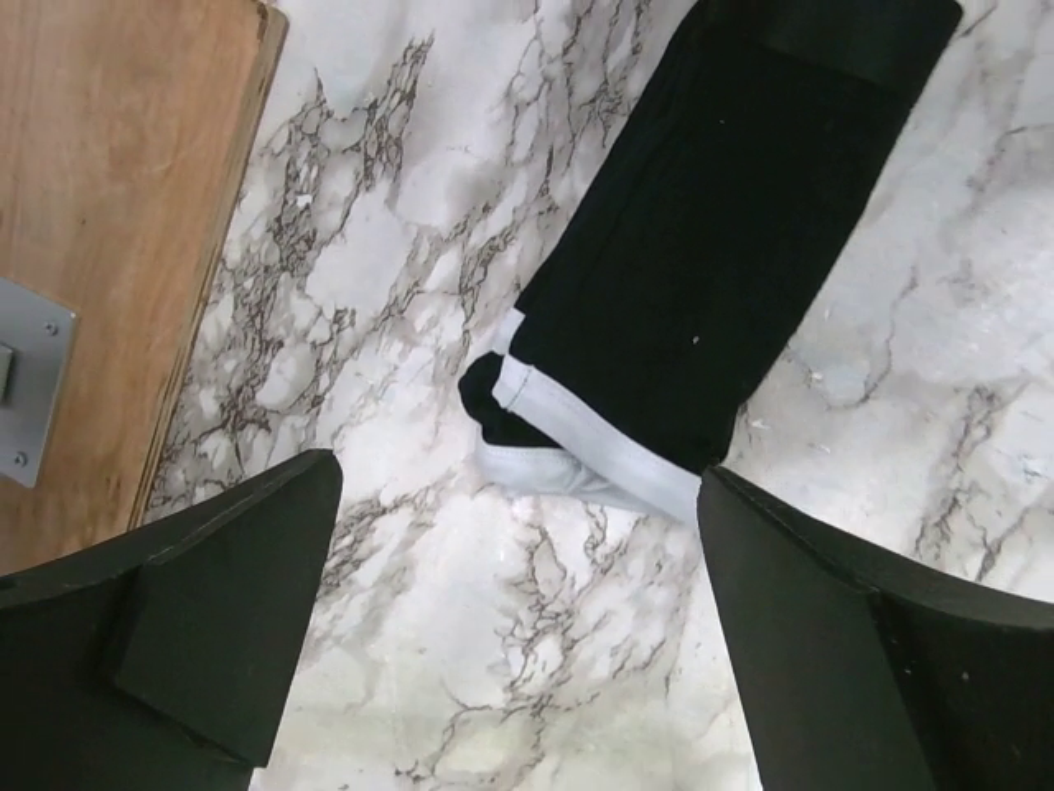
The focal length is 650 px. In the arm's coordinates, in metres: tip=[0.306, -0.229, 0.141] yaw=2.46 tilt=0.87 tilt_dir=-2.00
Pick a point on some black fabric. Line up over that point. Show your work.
Black fabric: at (689, 264)
Going straight down, the gripper lands at: (589, 441)
Offset right in the picture ≈ 0.035 m
Offset up in the picture ≈ 0.066 m
Picture right, in the arm's axes = (cos(yaw), sin(yaw)) = (cos(2.46), sin(2.46)) = (-0.777, 0.630)
Picture up, in the arm's axes = (-sin(yaw), cos(yaw)) = (-0.630, -0.777)
Move = offset right · picture right + offset up · picture up = 0.035 · (-0.777, 0.630) + 0.066 · (-0.630, -0.777) = (-0.069, -0.029) m
Target = tip + move = (0.306, -0.229) + (-0.069, -0.029) = (0.237, -0.258) m
Distance to move = √((-0.069)² + (-0.029)²) = 0.075 m
Lined up to begin with (within 0.02 m)? 0.075 ≥ 0.02, so no
